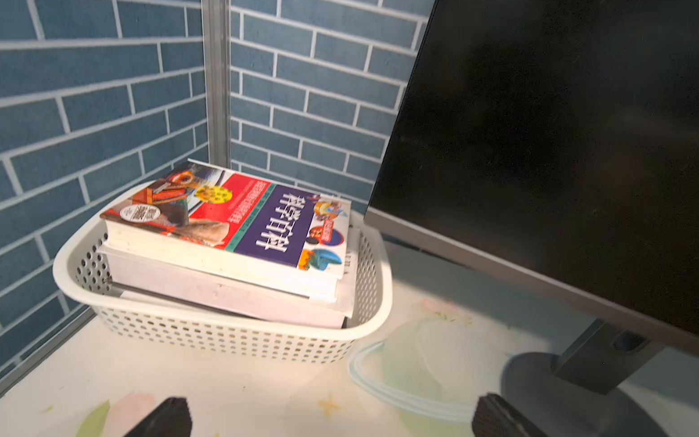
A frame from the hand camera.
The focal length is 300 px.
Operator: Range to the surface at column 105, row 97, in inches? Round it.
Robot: approx. 14 inches
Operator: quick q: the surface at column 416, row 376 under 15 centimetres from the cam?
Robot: no
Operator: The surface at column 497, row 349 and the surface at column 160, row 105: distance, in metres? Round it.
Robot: approx. 0.59 metres
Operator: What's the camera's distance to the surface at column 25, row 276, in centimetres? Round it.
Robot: approx. 30 centimetres
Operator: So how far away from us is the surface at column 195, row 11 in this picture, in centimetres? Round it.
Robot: approx. 47 centimetres
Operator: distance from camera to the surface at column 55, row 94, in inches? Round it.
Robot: approx. 12 inches
